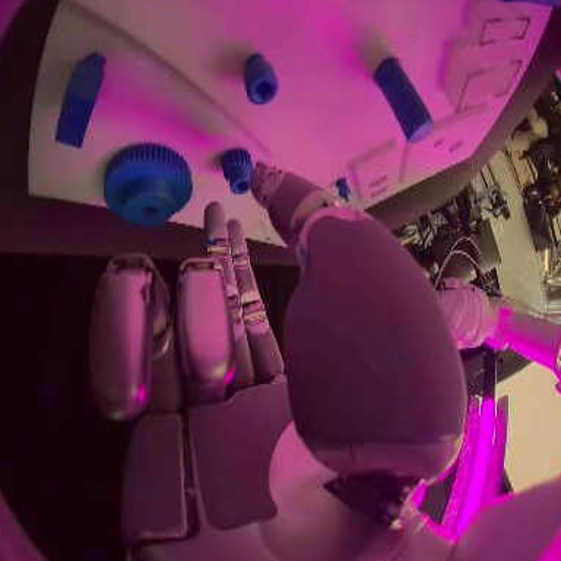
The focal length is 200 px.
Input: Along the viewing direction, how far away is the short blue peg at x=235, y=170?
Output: 120 millimeters.
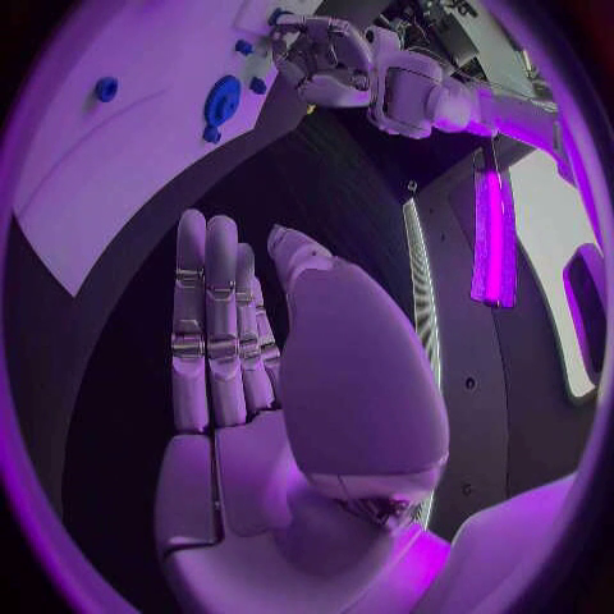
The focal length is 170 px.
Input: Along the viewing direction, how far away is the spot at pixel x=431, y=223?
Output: 1904 millimeters.
